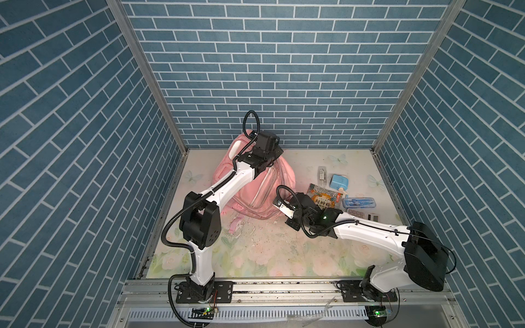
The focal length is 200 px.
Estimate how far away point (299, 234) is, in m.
0.902
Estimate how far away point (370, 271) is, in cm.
67.2
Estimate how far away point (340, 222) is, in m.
0.550
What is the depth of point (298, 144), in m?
1.255
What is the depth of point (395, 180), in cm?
109.5
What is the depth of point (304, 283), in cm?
78.3
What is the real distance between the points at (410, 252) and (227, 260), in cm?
65.8
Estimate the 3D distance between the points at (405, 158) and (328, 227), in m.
0.697
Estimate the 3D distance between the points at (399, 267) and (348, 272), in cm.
32.3
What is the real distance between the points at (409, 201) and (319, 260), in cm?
54.3
